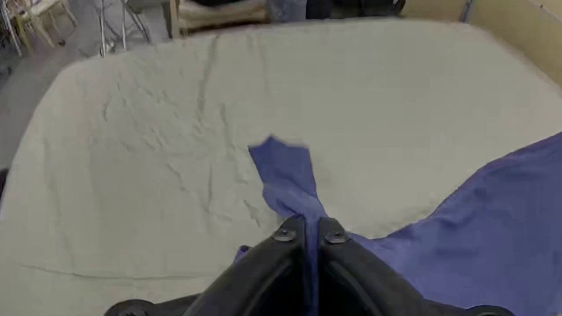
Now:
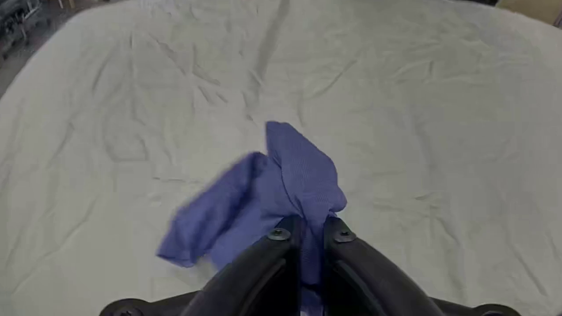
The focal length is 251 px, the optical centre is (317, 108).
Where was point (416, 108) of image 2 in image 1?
[291, 103]
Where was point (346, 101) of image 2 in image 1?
[252, 105]
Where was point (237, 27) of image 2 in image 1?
[190, 71]
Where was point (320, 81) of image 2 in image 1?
[239, 96]
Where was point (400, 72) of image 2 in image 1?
[285, 84]
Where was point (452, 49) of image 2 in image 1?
[325, 63]
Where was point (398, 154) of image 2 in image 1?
[278, 127]
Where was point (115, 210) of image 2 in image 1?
[143, 174]
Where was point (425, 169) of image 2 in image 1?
[293, 131]
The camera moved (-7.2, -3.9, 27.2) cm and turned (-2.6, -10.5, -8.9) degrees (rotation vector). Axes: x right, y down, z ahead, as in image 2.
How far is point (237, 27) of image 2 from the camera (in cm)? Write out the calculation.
In image 1: (190, 71)
Lens distortion: too large to triangulate
Depth by eye ≈ 39.1 cm
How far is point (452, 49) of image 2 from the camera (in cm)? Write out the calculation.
In image 1: (325, 63)
Lens distortion: too large to triangulate
Depth by eye ≈ 40.4 cm
